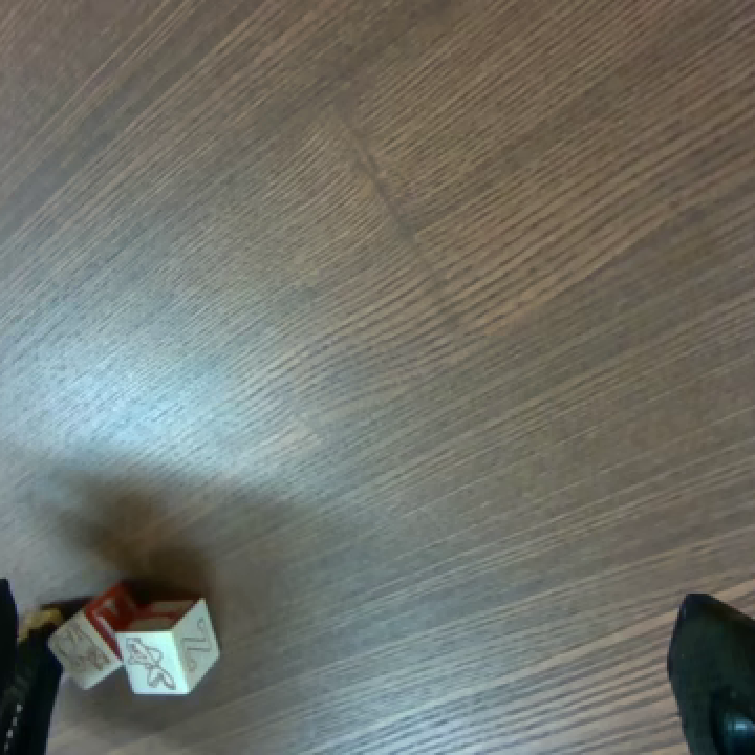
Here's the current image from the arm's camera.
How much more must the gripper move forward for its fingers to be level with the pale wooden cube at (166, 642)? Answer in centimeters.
About 14.4 cm.
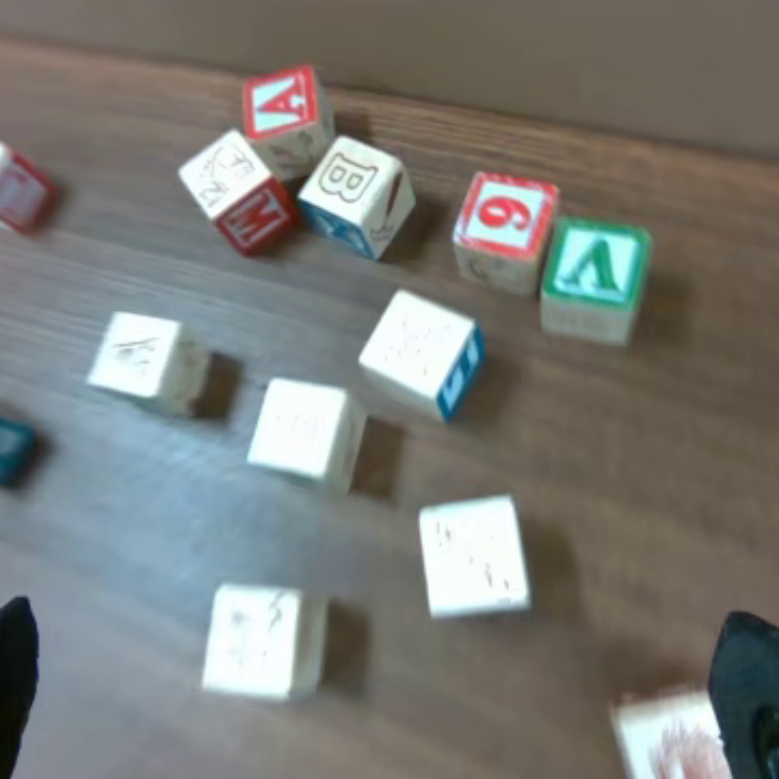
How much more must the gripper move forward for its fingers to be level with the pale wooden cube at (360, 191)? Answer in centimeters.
About 19.9 cm.
